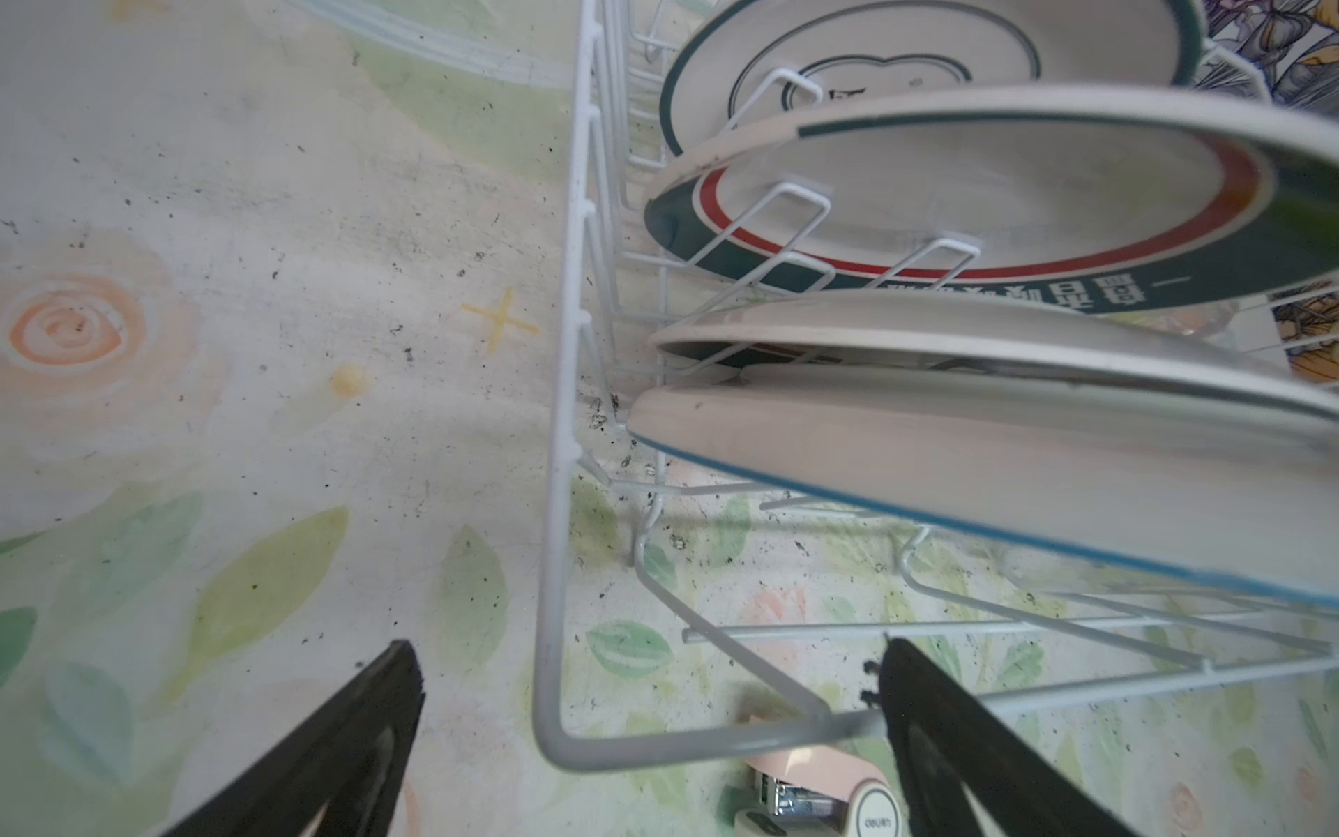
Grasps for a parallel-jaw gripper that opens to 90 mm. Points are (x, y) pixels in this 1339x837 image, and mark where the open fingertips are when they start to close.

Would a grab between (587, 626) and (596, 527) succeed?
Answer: No

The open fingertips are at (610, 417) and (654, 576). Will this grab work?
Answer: No

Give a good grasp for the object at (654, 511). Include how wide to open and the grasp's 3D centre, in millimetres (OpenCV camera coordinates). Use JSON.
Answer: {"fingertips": [[571, 443], [689, 545]], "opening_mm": 68, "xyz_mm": [-10, 38, 207]}

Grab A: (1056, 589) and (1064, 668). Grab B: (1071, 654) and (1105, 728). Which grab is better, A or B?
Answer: A

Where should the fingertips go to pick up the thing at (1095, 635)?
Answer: [[1061, 595], [1094, 668]]

